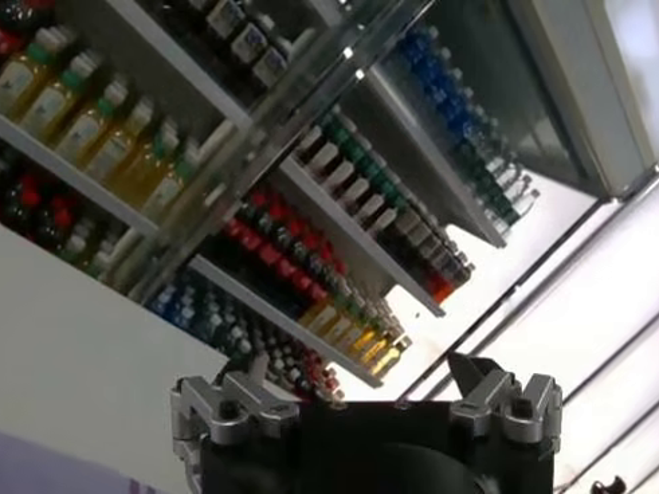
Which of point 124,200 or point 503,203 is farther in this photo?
point 503,203

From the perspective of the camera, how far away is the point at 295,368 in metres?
1.508

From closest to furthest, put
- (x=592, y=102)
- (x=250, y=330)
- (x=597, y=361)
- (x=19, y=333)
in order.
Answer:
(x=19, y=333)
(x=592, y=102)
(x=250, y=330)
(x=597, y=361)

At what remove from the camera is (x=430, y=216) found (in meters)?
1.462

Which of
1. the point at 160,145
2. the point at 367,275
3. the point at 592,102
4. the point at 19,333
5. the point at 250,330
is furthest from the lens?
the point at 367,275

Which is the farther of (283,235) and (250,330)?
(250,330)

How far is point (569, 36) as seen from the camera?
3.813 ft

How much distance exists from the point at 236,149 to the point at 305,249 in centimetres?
38.4

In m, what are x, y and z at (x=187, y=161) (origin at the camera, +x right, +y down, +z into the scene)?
(-0.349, -0.208, 1.091)

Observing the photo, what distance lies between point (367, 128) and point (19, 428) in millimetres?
1339

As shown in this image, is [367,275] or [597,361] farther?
[597,361]

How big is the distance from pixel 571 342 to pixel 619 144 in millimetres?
1695

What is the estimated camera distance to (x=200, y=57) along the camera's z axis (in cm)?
104.5

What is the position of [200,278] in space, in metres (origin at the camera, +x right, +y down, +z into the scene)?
(-0.414, 0.102, 1.425)

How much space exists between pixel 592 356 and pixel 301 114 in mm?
2672

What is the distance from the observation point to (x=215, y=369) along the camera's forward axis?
640 millimetres

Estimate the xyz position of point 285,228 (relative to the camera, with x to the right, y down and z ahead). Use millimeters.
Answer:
(-127, -51, 1277)

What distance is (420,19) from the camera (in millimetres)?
1270

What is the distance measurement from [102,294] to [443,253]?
46.90 inches

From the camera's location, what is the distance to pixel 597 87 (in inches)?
49.39

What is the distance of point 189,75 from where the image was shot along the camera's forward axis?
1.010 metres

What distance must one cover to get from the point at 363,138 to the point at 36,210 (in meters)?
0.848

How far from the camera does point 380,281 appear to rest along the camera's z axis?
1.892 meters
